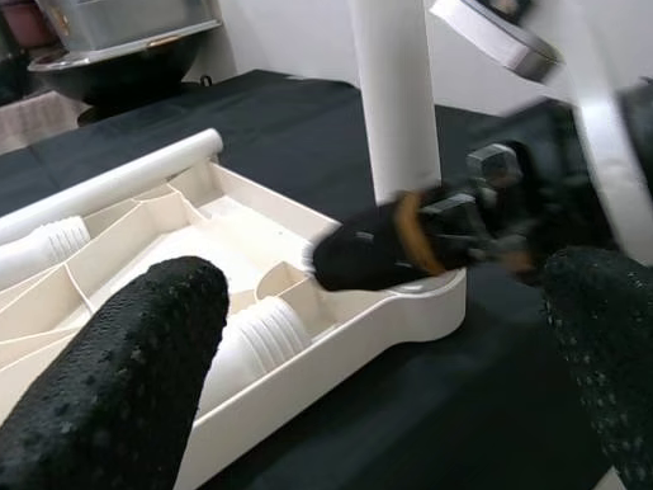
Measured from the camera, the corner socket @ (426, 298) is 11 inches away.
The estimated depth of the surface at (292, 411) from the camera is 10 inches.
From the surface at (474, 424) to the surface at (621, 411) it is 7 inches.
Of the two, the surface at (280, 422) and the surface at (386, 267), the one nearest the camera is the surface at (386, 267).
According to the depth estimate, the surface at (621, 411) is 3 inches from the camera.
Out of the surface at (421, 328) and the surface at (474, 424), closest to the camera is the surface at (474, 424).
